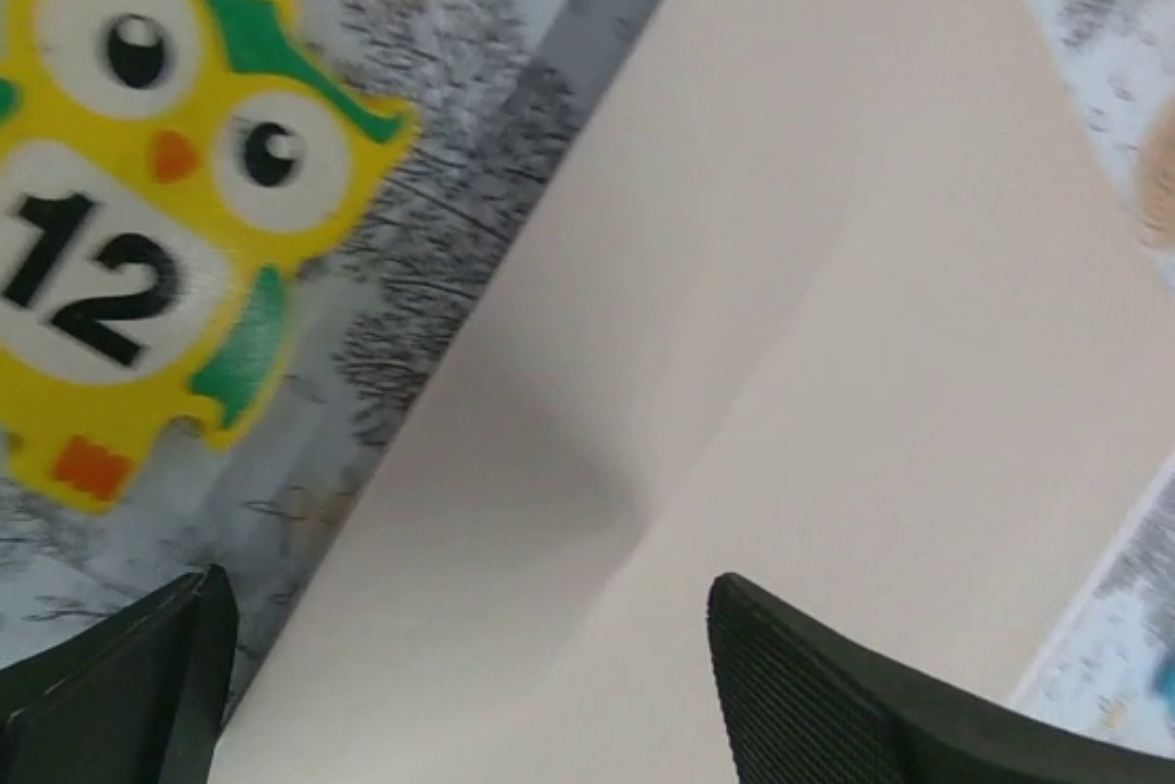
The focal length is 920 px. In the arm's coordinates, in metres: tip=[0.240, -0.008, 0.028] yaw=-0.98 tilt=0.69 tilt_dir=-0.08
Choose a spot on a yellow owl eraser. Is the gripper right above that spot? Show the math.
Yellow owl eraser: pixel (105, 184)
Where the gripper would land: (416, 536)
Error right in the image ≈ -0.046 m
Error up in the image ≈ 0.064 m
Image right, in the arm's axes = (cos(yaw), sin(yaw)) = (cos(-0.98), sin(-0.98)) = (0.557, -0.830)
Image up, in the arm's axes = (-sin(yaw), cos(yaw)) = (0.830, 0.557)
Move = error right × image right + error up × image up = -0.046 × (0.557, -0.830) + 0.064 × (0.830, 0.557) = (0.027, 0.074) m
New position = tip + move = (0.240, -0.008) + (0.027, 0.074) = (0.267, 0.066) m
Length of the move = √(0.027² + 0.074²) = 0.079 m
Lined up (within 0.02 m)? 0.079 ≥ 0.02, so no
